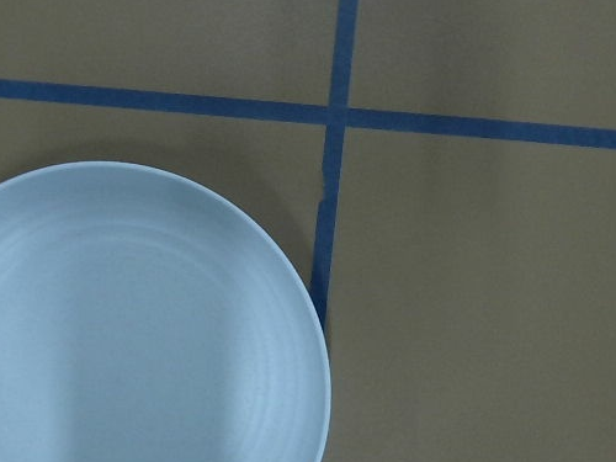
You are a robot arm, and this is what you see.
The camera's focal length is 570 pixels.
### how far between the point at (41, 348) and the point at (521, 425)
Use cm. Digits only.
26.1

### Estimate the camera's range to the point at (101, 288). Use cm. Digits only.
30.0

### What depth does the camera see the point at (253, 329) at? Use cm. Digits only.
29.8

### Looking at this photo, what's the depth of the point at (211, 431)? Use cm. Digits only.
30.2

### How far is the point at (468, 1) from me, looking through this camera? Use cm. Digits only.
30.3

